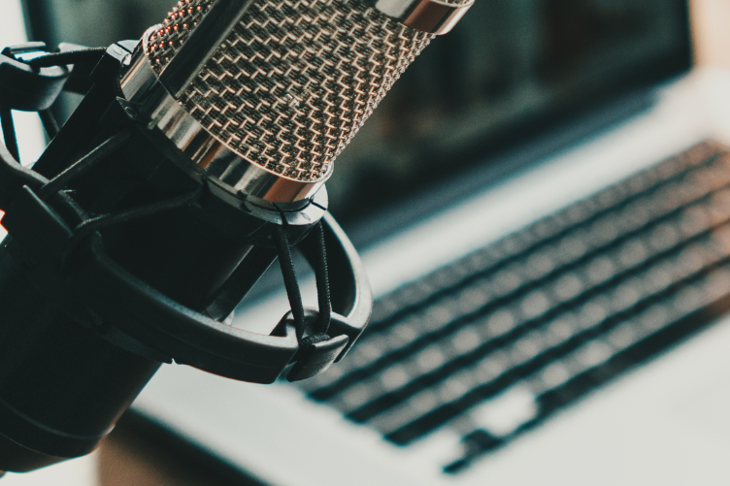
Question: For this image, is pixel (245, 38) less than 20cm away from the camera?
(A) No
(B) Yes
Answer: A

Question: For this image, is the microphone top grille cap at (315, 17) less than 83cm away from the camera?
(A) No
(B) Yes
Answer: B

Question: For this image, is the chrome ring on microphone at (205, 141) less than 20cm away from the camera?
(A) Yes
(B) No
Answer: B

